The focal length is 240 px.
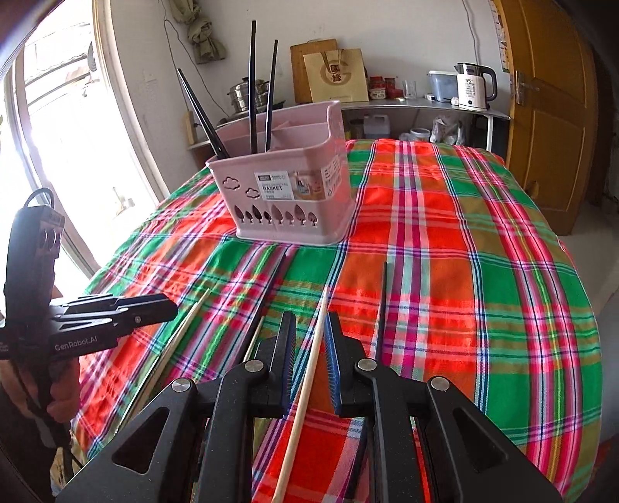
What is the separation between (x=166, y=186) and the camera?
4.043 ft

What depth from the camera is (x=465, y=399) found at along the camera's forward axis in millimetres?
54

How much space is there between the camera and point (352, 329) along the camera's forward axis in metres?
0.18

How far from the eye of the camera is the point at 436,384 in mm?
63

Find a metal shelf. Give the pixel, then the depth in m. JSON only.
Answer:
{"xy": [418, 106], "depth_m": 0.819}

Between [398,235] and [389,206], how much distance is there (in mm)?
62

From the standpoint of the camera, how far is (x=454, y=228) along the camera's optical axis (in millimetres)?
233

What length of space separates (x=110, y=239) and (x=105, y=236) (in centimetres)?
30.6

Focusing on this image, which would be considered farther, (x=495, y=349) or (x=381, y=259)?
(x=381, y=259)

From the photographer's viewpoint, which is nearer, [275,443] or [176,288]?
[275,443]

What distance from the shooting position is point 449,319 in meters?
0.16

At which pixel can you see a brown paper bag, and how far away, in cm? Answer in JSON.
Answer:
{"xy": [337, 77], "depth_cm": 98.8}

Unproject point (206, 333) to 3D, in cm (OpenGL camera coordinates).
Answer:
(-9.5, -6.9, -20.3)

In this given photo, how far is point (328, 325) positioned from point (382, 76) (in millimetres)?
1578

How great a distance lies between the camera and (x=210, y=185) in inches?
19.66

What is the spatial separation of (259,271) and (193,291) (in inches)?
3.29

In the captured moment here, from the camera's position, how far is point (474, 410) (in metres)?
0.05

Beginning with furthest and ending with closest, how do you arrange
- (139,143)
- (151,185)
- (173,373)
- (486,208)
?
(151,185) → (139,143) → (486,208) → (173,373)

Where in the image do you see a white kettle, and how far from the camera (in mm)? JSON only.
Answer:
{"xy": [472, 91], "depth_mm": 664}

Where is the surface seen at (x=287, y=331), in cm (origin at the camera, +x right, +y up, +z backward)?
(-0.9, -3.1, -10.0)
